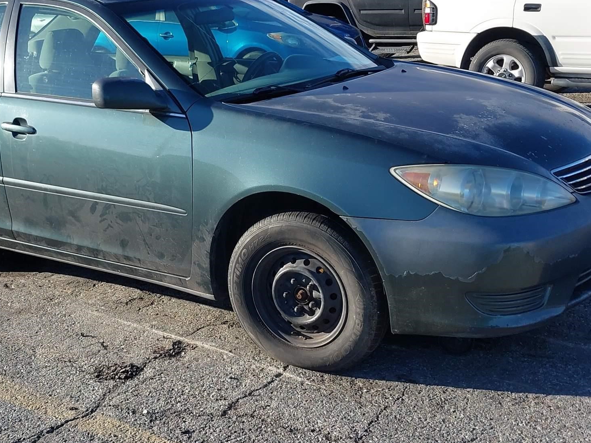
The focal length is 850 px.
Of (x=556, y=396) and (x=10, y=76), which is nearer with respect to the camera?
(x=556, y=396)

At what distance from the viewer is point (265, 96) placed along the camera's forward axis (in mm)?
3942

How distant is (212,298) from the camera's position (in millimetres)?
3883

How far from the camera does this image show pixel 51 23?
4327 mm

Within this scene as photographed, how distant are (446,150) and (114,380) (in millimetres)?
1697

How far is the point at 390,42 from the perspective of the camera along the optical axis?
1386 cm

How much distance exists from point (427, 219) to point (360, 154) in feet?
1.22

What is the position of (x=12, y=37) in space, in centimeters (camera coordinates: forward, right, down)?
(442, -150, -98)

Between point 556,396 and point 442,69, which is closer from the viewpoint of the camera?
point 556,396

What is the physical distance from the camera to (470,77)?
4.58 metres

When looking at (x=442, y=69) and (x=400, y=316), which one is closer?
(x=400, y=316)

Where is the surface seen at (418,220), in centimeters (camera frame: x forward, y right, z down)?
(328, 46, 0)

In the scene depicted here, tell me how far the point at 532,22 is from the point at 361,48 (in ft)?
15.6

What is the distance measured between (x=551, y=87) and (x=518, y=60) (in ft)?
3.61

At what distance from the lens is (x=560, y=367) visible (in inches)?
142

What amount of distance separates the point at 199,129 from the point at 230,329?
1.03m

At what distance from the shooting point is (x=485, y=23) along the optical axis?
30.8 feet

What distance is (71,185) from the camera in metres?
4.10

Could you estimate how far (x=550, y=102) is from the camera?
4.27 m

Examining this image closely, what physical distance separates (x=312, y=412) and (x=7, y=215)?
82.3 inches

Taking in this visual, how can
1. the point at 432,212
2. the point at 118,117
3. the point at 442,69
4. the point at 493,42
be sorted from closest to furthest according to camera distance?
the point at 432,212 < the point at 118,117 < the point at 442,69 < the point at 493,42

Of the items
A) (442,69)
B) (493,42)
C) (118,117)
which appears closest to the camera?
(118,117)

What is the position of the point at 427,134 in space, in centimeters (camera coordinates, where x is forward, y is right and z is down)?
(348, 53, -35)
